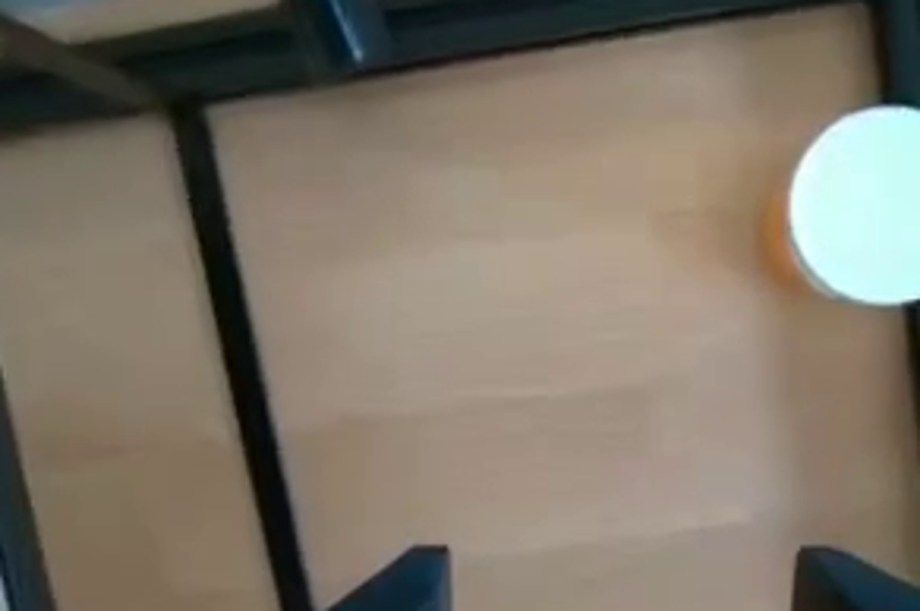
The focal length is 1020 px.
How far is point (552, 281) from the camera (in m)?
0.304
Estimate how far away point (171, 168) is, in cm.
30.7
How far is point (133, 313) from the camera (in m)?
0.312
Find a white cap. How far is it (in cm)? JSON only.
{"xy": [886, 196], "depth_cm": 23.2}
